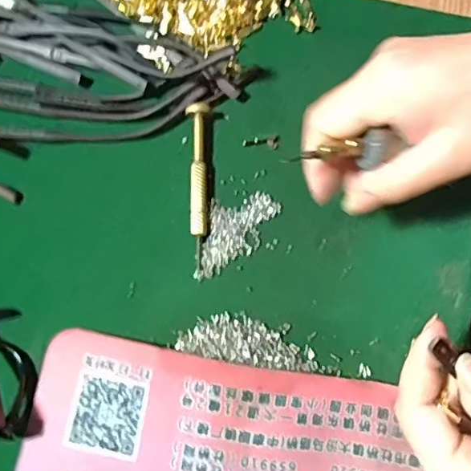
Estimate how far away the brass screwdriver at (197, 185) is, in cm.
29.4
